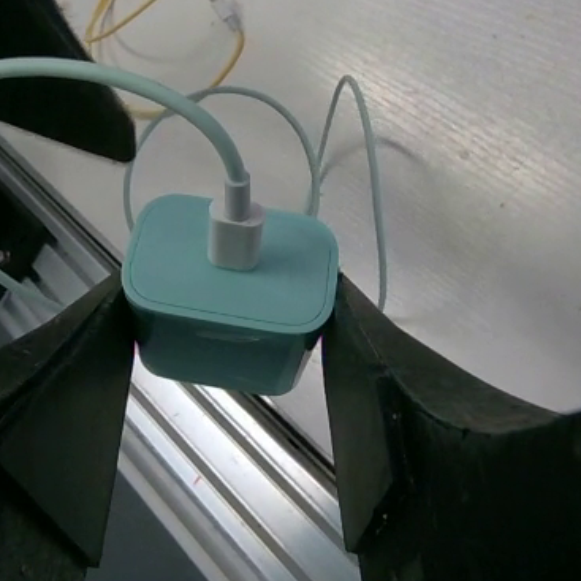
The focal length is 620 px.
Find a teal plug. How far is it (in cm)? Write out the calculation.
Pixel: (217, 326)
Opposite edges: (122, 278), (330, 312)
Size in the image = sqrt((330 - 122)^2 + (312 - 278)^2) = 211 px
Physical size ≈ 4.1 cm
Depth = focal length * physical size / size in the image = 620 * 4.1 / 211 = 12.0 cm
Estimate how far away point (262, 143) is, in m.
0.387
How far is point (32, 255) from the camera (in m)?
0.459
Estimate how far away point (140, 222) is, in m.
0.129
